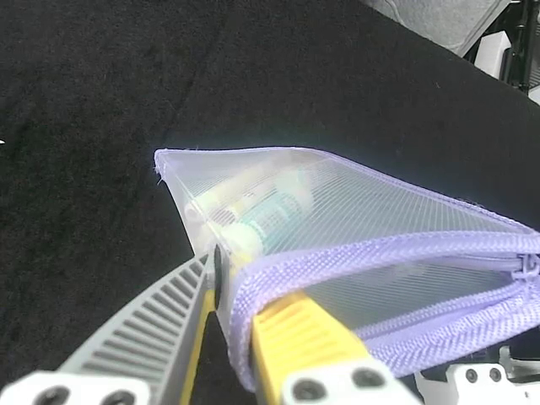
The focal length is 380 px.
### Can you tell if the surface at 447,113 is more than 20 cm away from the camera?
yes

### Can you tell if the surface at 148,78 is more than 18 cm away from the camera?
yes

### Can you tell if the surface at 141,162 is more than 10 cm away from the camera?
yes

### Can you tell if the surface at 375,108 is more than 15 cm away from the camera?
yes

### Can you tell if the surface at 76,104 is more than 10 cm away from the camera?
yes

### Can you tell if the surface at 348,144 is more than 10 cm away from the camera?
yes

